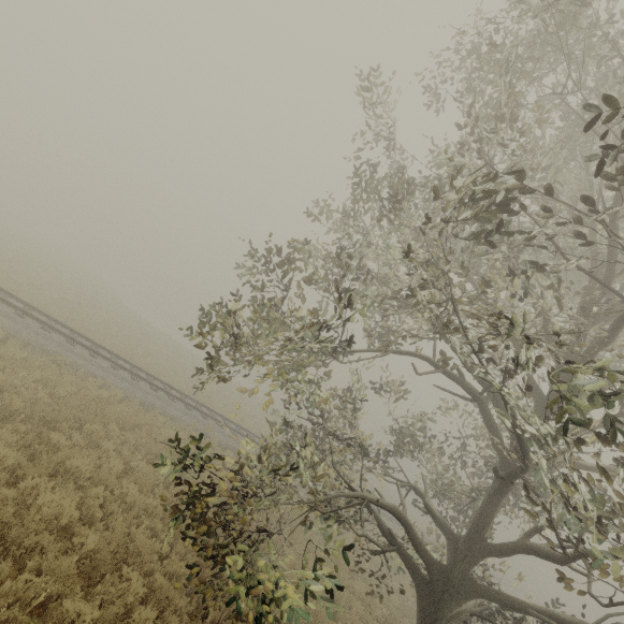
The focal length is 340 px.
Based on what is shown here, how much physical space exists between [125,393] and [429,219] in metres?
15.1

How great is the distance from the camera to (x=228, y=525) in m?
5.34

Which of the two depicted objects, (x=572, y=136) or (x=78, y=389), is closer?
(x=572, y=136)

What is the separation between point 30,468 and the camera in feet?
22.4

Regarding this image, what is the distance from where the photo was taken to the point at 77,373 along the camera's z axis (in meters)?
13.7

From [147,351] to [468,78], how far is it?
25.8 metres

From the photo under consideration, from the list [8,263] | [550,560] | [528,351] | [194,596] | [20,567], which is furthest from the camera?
[8,263]

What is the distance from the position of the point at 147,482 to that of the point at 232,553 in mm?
5284

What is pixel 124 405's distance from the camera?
13.6m

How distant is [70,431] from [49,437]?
102cm

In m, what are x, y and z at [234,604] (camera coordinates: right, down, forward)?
(-1.75, 6.60, 7.64)

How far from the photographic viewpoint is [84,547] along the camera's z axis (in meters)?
5.98

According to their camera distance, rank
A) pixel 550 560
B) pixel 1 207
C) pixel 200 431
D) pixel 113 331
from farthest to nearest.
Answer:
1. pixel 1 207
2. pixel 113 331
3. pixel 200 431
4. pixel 550 560

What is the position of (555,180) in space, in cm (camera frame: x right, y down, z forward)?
(567, -305, 818)

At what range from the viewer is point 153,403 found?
52.6 feet

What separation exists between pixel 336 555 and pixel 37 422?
8.72m

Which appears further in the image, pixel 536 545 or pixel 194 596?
pixel 194 596

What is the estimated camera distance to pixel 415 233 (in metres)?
9.83

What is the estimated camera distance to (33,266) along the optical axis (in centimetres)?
2622

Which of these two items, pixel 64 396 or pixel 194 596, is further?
pixel 64 396

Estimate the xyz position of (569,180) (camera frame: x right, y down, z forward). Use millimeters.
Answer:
(6156, -3128, 8400)

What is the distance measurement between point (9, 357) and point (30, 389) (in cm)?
145
